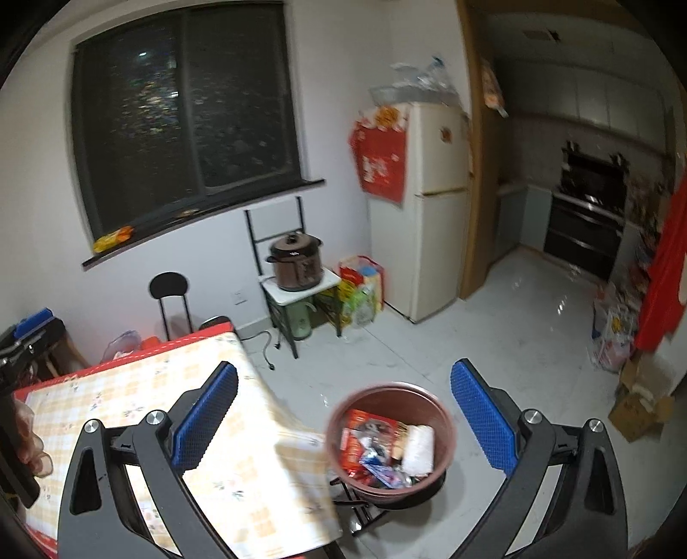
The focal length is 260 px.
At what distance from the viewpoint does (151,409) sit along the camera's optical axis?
46.2 cm

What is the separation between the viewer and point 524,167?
96.62 inches

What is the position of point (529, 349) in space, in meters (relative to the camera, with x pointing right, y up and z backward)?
(1.239, -0.421, -1.393)

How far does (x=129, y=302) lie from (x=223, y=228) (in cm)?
74.8

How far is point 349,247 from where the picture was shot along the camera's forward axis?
6.422ft

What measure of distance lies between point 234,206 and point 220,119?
0.57m

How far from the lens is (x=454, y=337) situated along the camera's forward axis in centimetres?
160.1

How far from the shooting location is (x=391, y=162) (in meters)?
1.36

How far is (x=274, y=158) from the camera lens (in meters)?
1.54

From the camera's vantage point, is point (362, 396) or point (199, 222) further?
point (199, 222)

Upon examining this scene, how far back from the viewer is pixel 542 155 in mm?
2185

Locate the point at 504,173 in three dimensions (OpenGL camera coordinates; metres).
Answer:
(2.040, 1.405, -2.640)

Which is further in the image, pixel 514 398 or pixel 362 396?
pixel 514 398

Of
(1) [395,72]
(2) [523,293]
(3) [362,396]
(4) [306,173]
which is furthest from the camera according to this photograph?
(2) [523,293]

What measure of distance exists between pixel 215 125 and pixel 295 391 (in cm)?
161.4

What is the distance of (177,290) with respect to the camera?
1.05 m

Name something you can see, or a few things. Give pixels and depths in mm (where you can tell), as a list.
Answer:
- white foam net (417, 449)
- white fridge (434, 207): 1369 mm
- brown round trash bin (389, 439): 514 mm
- black chair (169, 284): 1031 mm
- brown cooker (296, 262): 1316 mm
- checked table (142, 387): 517 mm

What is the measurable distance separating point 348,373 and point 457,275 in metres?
1.04
